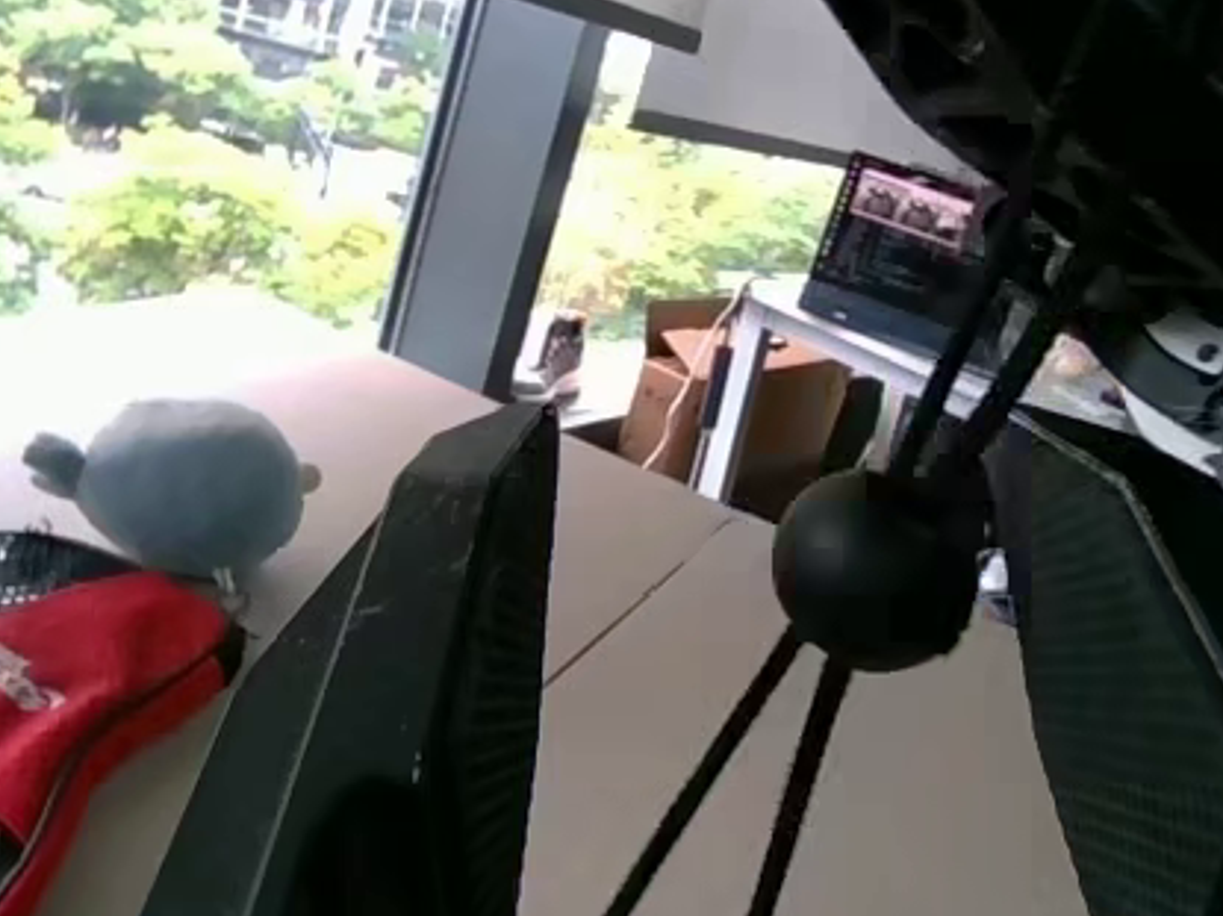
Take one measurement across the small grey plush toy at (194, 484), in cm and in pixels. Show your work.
Real span ≈ 7.7 cm
Opposite edges: (110, 418), (277, 549)
Span in the image = √((277 − 110)² + (549 − 418)²) = 212 px
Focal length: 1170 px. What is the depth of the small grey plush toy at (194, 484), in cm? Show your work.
Distance = focal length × real span / span in the image = 1170 × 7.7 / 212 = 42.5 cm
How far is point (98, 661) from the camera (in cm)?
33.8
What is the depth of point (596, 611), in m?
0.484
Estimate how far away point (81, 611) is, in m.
0.353
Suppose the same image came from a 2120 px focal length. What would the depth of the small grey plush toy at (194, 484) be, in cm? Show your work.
Distance = focal length × real span / span in the image = 2120 × 7.7 / 212 = 77.0 cm
